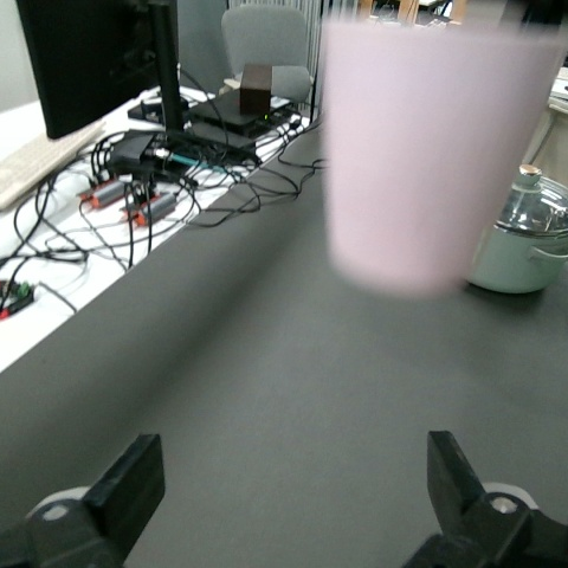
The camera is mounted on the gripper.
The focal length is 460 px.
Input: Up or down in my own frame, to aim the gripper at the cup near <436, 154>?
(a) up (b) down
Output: (a)
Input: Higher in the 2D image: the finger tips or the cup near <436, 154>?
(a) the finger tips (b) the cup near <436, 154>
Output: (b)
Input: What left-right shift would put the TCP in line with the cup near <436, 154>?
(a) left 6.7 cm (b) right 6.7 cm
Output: (b)
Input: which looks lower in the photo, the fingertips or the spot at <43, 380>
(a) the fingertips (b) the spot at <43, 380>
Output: (a)
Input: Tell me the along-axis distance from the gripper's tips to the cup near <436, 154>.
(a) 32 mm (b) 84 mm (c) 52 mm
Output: (b)
